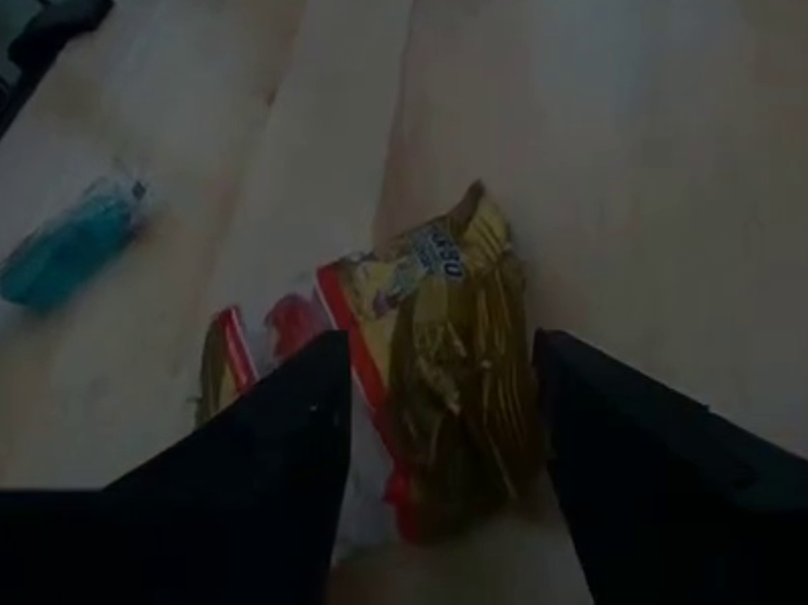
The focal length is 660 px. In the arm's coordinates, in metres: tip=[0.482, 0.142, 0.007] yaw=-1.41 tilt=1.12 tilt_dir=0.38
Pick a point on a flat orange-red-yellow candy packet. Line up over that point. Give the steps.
Flat orange-red-yellow candy packet: pixel (422, 353)
Spot straight below the gripper: (461, 370)
Error right in the picture ≈ -0.007 m
Error up in the picture ≈ 0.005 m
Picture right, in the arm's axes = (cos(yaw), sin(yaw)) = (cos(-1.41), sin(-1.41)) = (0.160, -0.987)
Picture up, in the arm's axes = (-sin(yaw), cos(yaw)) = (0.987, 0.160)
Move = error right × picture right + error up × picture up = -0.007 × (0.160, -0.987) + 0.005 × (0.987, 0.160) = (0.004, 0.008) m
New position = tip + move = (0.482, 0.142) + (0.004, 0.008) = (0.486, 0.150) m
Length of the move = √(0.004² + 0.008²) = 0.009 m
Lined up before the move (within 0.02 m)? 0.009 < 0.02, so yes
